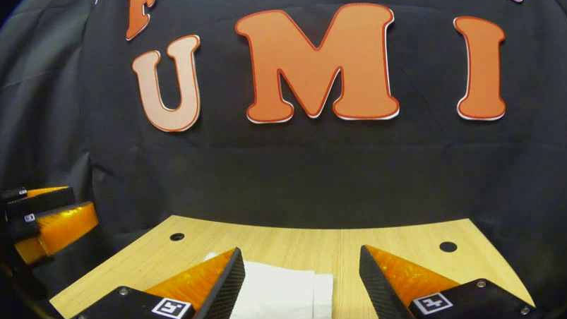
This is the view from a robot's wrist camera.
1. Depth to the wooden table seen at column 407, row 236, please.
0.540 m
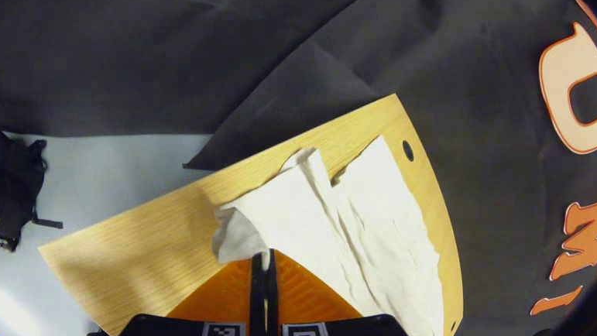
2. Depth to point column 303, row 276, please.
0.111 m
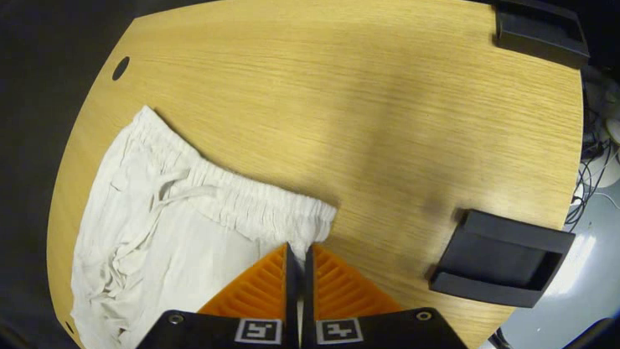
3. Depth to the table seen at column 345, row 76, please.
0.200 m
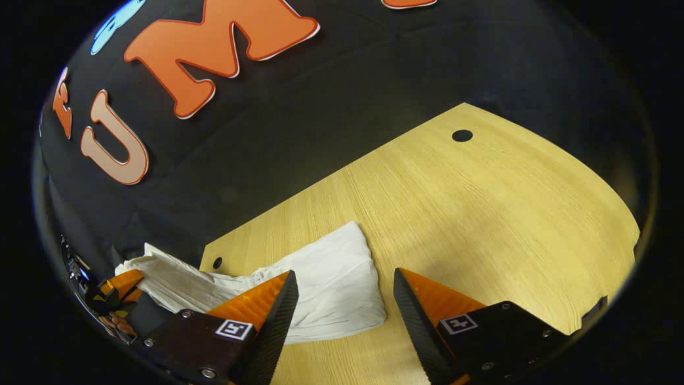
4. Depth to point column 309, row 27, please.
0.279 m
